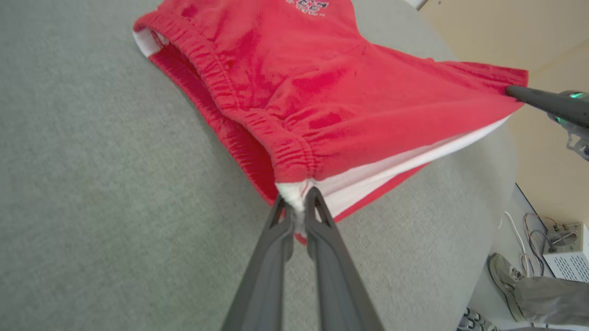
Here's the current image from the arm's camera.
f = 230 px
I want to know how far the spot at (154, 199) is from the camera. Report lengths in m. roughly 0.126 meters
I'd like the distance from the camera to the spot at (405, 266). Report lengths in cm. roughly 18.6 centimeters
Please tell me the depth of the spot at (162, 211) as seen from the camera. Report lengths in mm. roughly 125 millimeters
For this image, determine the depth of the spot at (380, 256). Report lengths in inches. roughly 7.0 inches
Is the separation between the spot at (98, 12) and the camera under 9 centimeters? no
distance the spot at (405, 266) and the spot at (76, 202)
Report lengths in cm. roughly 22.6 centimeters
